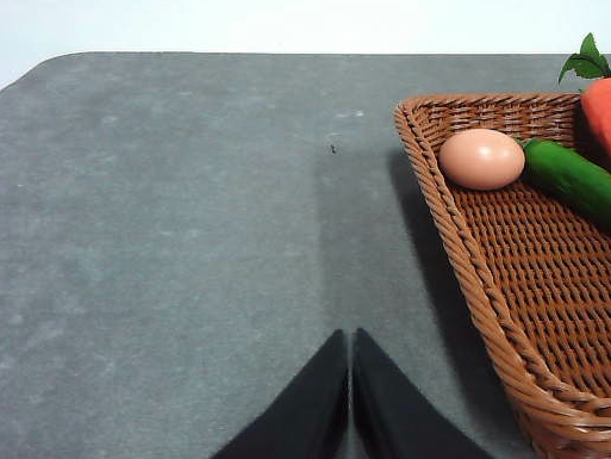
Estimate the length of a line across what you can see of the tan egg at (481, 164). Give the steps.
Physical size ≈ 4.4 cm
Edge pixels: (481, 129), (481, 190)
Size in the image = 190 - 129 = 61 px
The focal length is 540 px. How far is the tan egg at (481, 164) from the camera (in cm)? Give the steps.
Depth = focal length · physical size / size in the image = 540 · 4.4 / 61 = 39.0 cm
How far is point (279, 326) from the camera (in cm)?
29.5
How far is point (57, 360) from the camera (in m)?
0.270
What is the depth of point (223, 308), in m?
0.305
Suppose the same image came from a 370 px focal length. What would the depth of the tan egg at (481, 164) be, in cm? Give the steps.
Depth = focal length · physical size / size in the image = 370 · 4.4 / 61 = 26.7 cm
